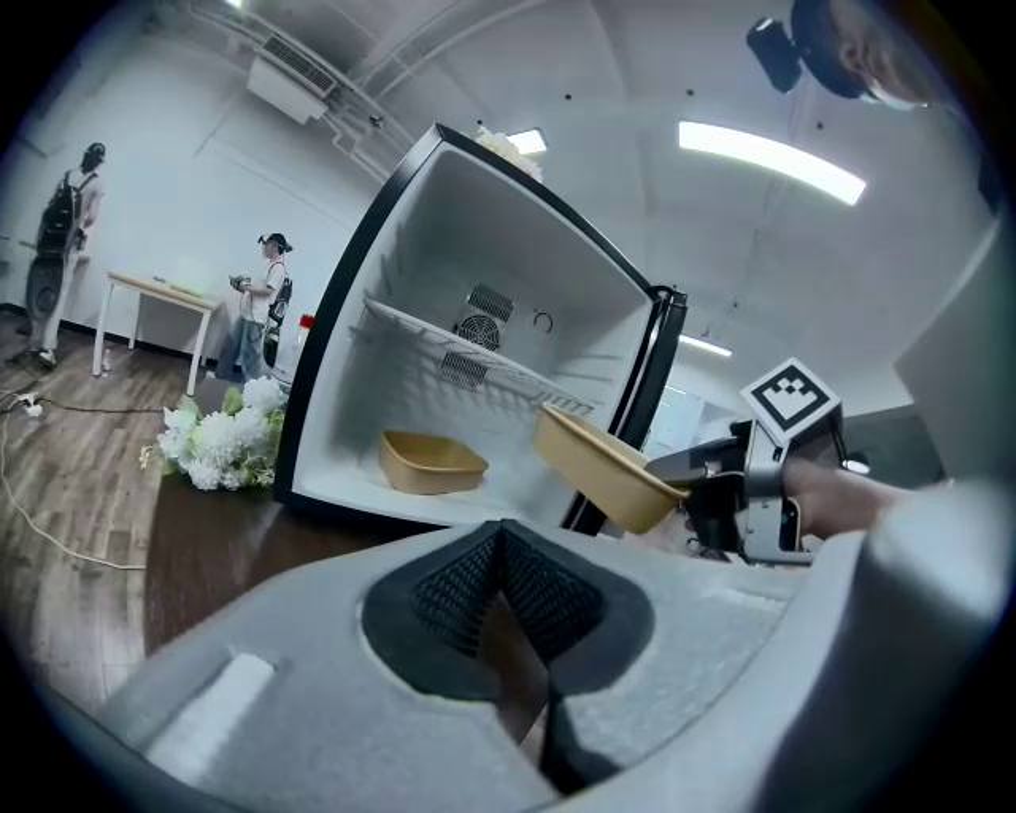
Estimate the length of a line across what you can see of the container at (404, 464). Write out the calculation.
True size ≈ 15.7 cm
Edge pixels: (380, 459), (485, 471)
Apparent size = √((485 - 380)² + (471 - 459)²) = 106 px
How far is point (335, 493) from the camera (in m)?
0.230
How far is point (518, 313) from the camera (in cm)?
48.6
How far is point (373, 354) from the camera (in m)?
0.393
